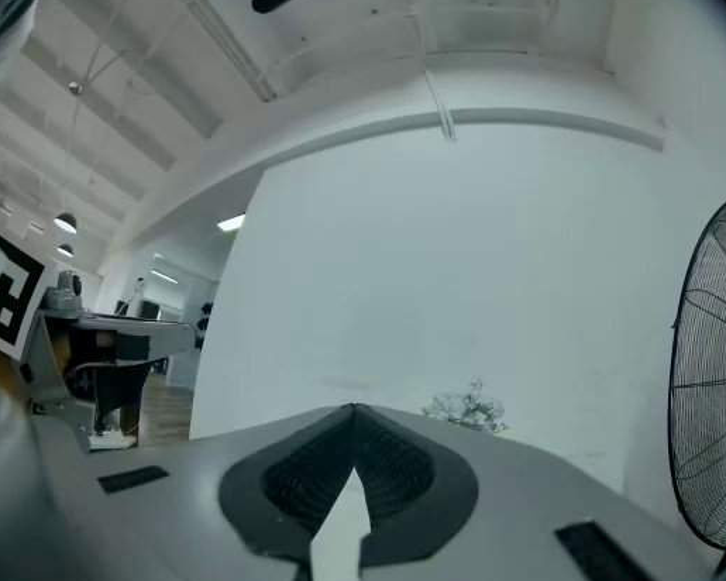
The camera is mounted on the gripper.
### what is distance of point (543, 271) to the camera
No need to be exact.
49 cm

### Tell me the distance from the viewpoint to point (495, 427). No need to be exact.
32 cm

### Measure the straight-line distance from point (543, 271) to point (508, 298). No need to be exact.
14 cm

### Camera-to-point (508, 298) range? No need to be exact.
50 cm

